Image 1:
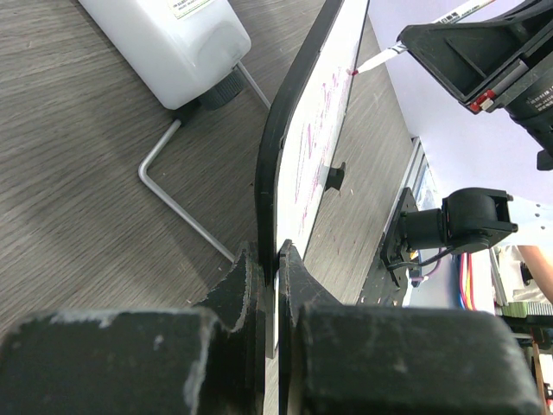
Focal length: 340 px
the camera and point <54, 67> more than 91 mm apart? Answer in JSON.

{"result": true}

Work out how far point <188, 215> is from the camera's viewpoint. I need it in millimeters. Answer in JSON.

{"result_mm": 231}

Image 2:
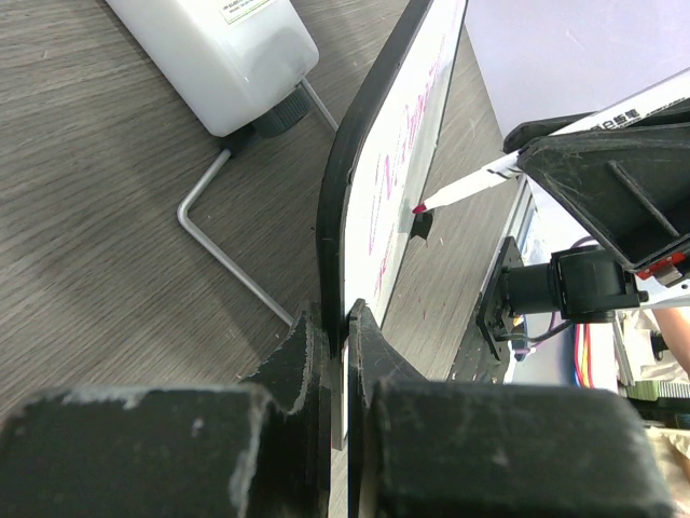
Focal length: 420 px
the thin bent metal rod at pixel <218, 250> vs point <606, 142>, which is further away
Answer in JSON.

{"result": "thin bent metal rod at pixel <218, 250>"}

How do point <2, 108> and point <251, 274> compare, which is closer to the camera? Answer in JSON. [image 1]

{"result": "point <251, 274>"}

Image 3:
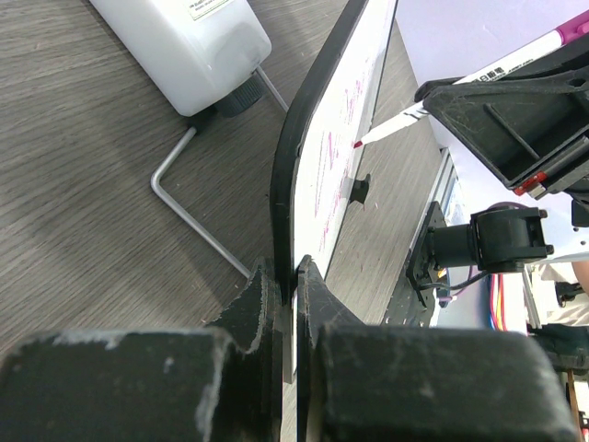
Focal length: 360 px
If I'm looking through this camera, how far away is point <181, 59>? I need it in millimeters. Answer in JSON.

{"result_mm": 204}

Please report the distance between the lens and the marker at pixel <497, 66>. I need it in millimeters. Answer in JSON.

{"result_mm": 210}

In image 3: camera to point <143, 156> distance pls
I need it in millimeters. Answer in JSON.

{"result_mm": 210}

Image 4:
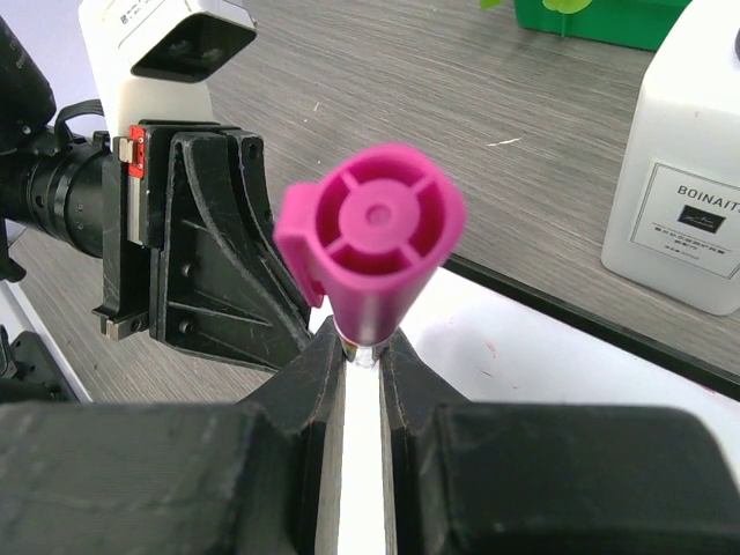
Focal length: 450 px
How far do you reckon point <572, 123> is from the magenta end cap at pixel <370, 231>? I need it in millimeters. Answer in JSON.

{"result_mm": 329}

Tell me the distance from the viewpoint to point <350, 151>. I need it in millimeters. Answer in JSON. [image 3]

{"result_mm": 230}

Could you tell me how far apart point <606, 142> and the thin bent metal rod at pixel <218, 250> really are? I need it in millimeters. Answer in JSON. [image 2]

{"result_mm": 185}

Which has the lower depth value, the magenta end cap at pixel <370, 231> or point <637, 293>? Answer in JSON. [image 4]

{"result": "magenta end cap at pixel <370, 231>"}

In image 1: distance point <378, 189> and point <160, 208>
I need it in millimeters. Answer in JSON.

{"result_mm": 385}

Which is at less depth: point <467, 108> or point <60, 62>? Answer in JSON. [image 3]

{"result": "point <60, 62>"}

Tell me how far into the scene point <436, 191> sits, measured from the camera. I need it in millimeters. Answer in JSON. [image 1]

{"result_mm": 821}

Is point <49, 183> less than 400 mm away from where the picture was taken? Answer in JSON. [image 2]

{"result": true}

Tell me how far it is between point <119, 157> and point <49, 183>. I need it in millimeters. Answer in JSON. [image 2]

{"result_mm": 33}

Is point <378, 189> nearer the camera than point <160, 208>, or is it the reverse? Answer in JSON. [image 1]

{"result": "point <160, 208>"}

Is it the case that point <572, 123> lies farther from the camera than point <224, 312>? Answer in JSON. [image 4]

{"result": true}

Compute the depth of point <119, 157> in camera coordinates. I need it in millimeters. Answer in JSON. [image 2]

{"result_mm": 193}

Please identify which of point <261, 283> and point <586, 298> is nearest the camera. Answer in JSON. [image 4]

{"result": "point <261, 283>"}

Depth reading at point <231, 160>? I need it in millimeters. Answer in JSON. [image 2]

{"result_mm": 244}

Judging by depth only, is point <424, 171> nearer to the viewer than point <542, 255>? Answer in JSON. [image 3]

{"result": false}

